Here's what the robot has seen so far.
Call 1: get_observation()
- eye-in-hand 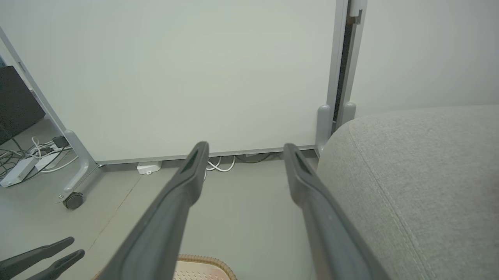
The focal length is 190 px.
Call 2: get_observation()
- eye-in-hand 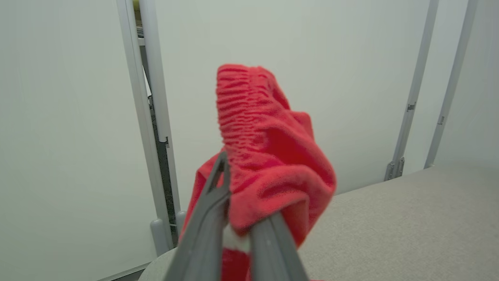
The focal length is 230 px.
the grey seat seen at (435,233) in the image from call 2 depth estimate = 46.7 cm
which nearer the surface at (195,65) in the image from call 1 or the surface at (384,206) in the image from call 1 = The surface at (384,206) in the image from call 1
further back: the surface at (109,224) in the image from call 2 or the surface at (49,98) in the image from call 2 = The surface at (109,224) in the image from call 2
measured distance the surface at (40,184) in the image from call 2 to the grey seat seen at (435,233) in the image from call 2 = 90.1 cm
